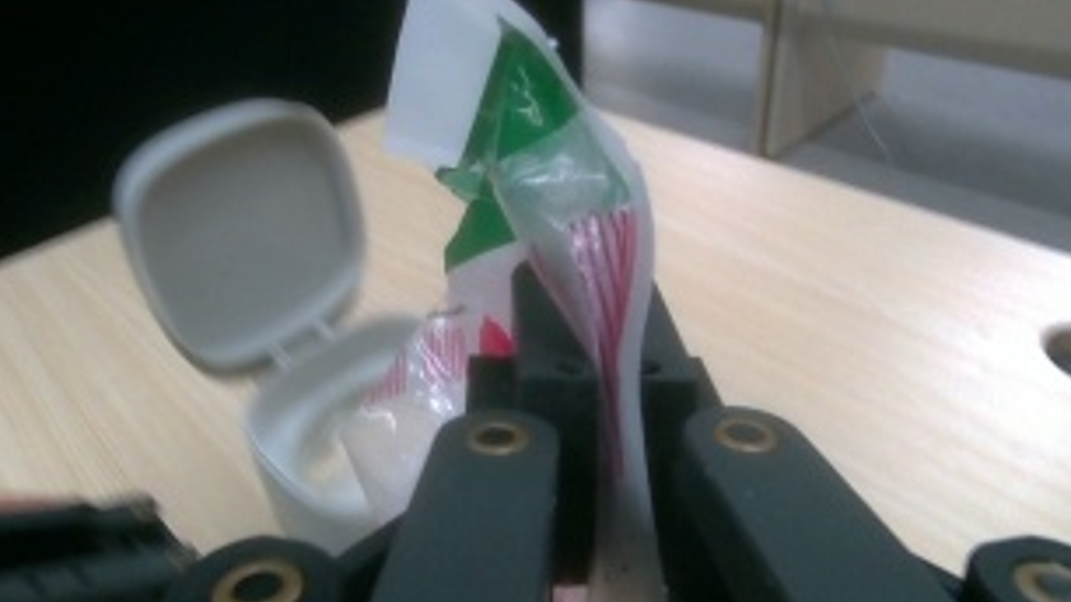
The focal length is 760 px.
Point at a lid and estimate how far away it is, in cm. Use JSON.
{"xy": [232, 194], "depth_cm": 22.3}
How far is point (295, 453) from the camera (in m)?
0.225
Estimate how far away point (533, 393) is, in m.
0.078
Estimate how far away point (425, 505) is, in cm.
6.2
